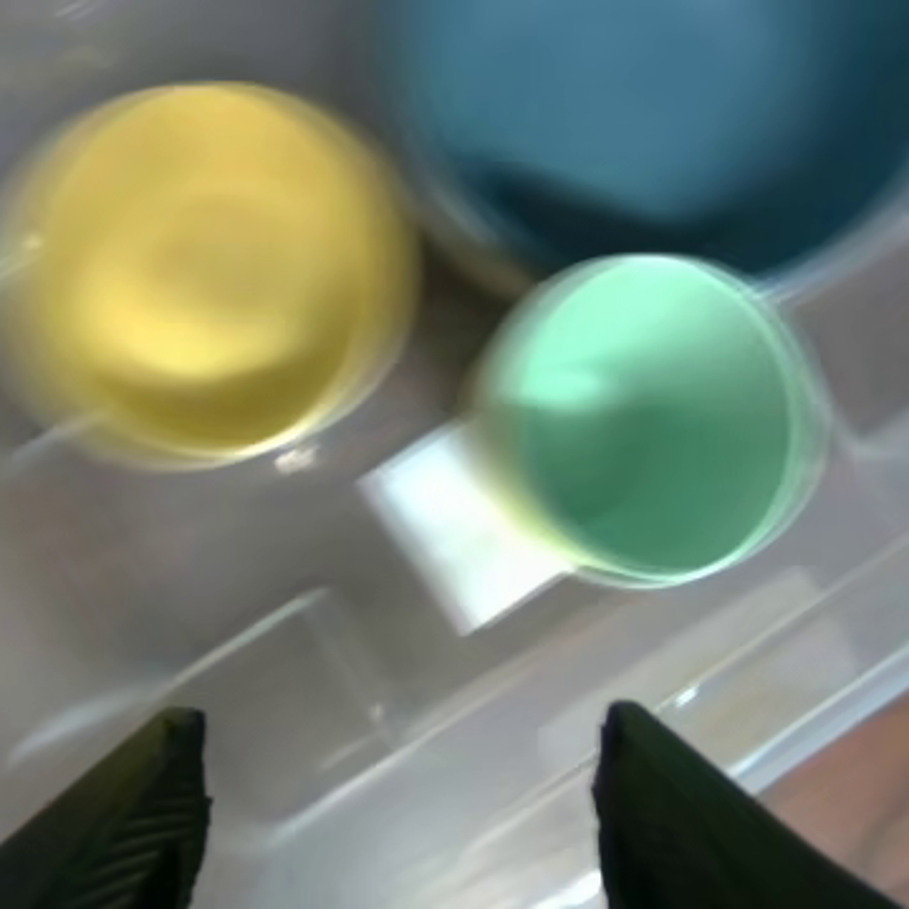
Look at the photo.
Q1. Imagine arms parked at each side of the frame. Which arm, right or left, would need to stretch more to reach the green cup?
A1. left

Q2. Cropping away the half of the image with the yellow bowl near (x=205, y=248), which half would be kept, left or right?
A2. right

